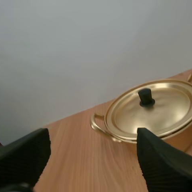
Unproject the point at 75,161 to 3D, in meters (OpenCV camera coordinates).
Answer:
(-0.044, 0.141, 0.337)

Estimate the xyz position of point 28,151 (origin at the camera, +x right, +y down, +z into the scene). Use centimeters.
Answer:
(-3.9, 3.2, 9.4)

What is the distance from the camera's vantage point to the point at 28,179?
0.093 m

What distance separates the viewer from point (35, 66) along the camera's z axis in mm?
462

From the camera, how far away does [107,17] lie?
401 millimetres

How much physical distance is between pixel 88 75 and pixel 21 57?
192mm

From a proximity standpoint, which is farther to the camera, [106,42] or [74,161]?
[106,42]

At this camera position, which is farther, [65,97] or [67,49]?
[65,97]

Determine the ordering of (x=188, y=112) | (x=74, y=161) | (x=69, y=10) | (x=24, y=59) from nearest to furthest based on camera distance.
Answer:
(x=188, y=112), (x=74, y=161), (x=69, y=10), (x=24, y=59)

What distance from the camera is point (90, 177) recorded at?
0.285 meters

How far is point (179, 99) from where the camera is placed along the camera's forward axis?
9.67 inches

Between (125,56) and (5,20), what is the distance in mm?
324

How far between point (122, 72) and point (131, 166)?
28.1 cm

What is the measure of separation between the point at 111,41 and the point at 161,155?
0.398 metres

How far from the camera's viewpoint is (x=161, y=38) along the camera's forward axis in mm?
420

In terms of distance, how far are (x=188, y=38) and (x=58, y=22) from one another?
0.360m

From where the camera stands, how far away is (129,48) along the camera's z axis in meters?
0.435

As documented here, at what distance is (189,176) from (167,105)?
8.29 inches

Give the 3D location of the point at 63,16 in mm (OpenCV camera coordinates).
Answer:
(-82, -202, 401)

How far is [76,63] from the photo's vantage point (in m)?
0.458

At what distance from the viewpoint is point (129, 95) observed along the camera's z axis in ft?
1.079

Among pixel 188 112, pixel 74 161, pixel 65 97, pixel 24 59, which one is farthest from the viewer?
pixel 65 97

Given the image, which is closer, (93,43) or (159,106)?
(159,106)
